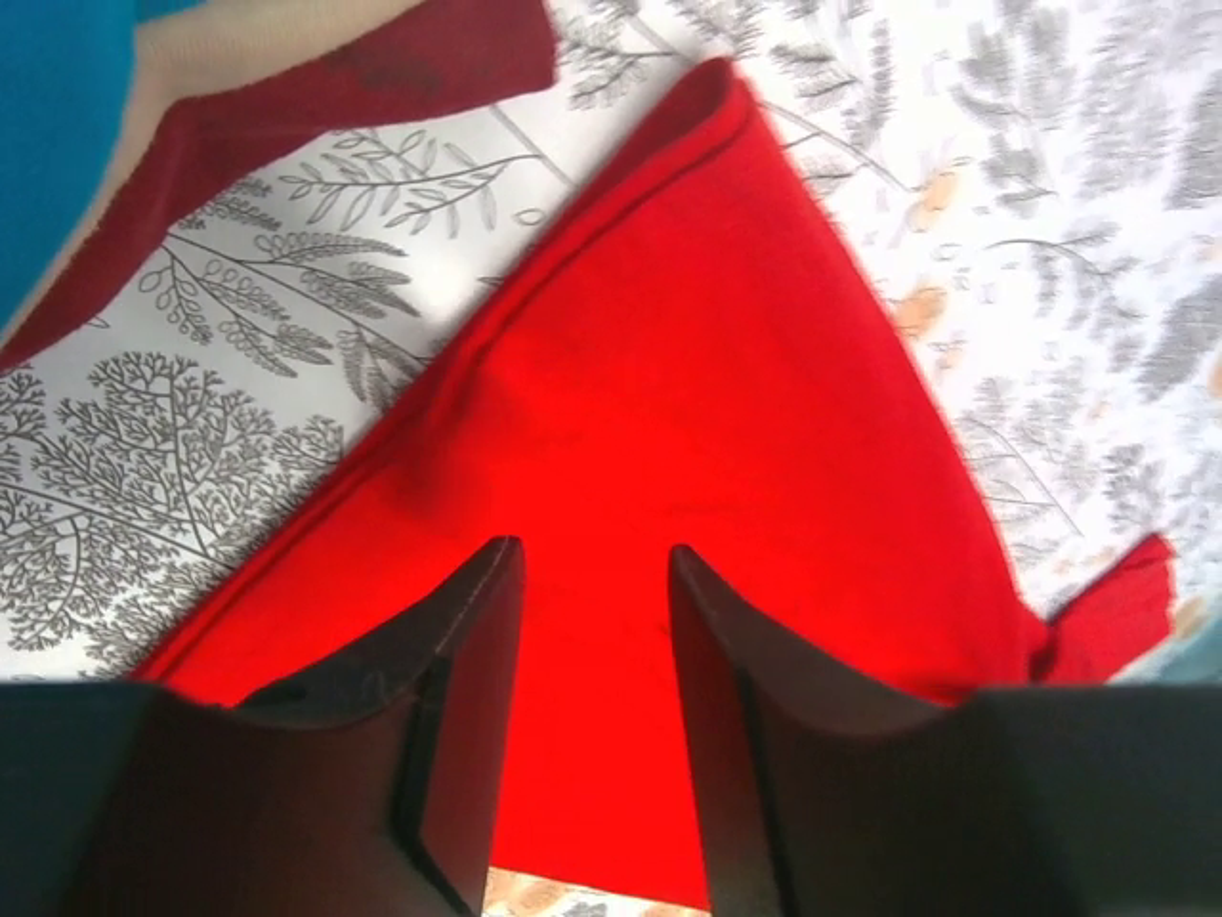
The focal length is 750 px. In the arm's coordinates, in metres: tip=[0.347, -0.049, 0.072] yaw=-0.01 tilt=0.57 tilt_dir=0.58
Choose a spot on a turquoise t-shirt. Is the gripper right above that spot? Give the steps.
Turquoise t-shirt: pixel (69, 48)
Where the gripper would land: (497, 441)
Offset right in the picture ≈ -0.059 m
Offset up in the picture ≈ 0.092 m
Picture right, in the arm's axes = (cos(yaw), sin(yaw)) = (cos(-0.01), sin(-0.01)) = (1.000, -0.010)
Picture up, in the arm's axes = (-sin(yaw), cos(yaw)) = (0.010, 1.000)
Move = offset right × picture right + offset up × picture up = -0.059 × (1.000, -0.010) + 0.092 × (0.010, 1.000) = (-0.058, 0.093) m
Goal = tip + move = (0.347, -0.049) + (-0.058, 0.093) = (0.289, 0.044) m
Distance to move = √((-0.058)² + 0.093²) = 0.110 m
Lined up (within 0.02 m)? 0.110 ≥ 0.02, so no
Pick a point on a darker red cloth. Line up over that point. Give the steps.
Darker red cloth: pixel (690, 373)
Where the gripper would land: (497, 441)
Offset right in the picture ≈ 0.055 m
Offset up in the picture ≈ 0.008 m
Picture right, in the arm's axes = (cos(yaw), sin(yaw)) = (cos(-0.01), sin(-0.01)) = (1.000, -0.010)
Picture up, in the arm's axes = (-sin(yaw), cos(yaw)) = (0.010, 1.000)
Move = offset right × picture right + offset up × picture up = 0.055 × (1.000, -0.010) + 0.008 × (0.010, 1.000) = (0.055, 0.007) m
Goal = tip + move = (0.347, -0.049) + (0.055, 0.007) = (0.402, -0.042) m
Distance to move = √(0.055² + 0.007²) = 0.055 m
Already lined up (within 0.02 m)? 0.055 ≥ 0.02, so no
